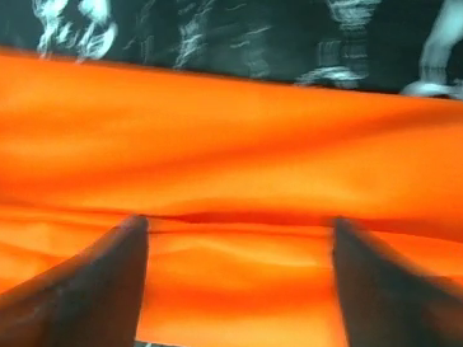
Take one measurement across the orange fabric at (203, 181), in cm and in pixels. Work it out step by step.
Actual size ≈ 16.6 cm
Endpoints: (185, 346), (215, 77)
Apparent size = √((215 - 185)² + (346 - 77)²) = 271 px
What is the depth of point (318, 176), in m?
0.26
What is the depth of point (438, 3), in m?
0.23
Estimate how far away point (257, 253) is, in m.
0.27
